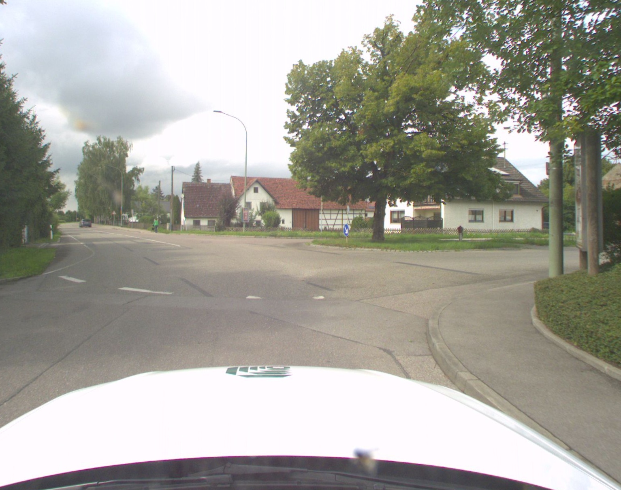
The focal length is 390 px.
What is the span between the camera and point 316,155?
60.3 ft

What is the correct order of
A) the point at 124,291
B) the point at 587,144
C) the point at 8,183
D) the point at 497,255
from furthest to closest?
the point at 497,255, the point at 8,183, the point at 124,291, the point at 587,144

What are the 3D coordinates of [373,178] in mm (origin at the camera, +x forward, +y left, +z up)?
(22431, -3340, 3680)

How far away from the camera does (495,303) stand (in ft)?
21.8

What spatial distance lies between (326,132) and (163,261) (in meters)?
10.2

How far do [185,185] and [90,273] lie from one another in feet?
158

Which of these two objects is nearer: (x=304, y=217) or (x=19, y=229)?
(x=19, y=229)

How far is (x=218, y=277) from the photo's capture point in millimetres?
9781

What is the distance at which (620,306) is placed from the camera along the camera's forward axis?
413 cm

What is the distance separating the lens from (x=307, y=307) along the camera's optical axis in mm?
6648

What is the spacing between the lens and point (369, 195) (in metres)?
20.5

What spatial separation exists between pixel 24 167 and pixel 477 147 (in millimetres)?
18446

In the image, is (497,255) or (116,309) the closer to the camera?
(116,309)

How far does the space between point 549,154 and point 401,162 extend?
15804 millimetres

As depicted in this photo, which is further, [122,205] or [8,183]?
[122,205]

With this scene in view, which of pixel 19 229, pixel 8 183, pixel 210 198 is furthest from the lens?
pixel 210 198

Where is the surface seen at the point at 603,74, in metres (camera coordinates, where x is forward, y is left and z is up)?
(4.08, -2.72, 1.61)

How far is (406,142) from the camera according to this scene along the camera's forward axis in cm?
1844

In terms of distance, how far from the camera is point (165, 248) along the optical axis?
18914mm

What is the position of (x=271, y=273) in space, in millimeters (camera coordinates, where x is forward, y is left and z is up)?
(10433, 1097, -744)

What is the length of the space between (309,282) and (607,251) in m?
5.15

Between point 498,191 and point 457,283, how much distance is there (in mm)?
14219

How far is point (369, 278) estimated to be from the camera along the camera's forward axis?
9823 mm
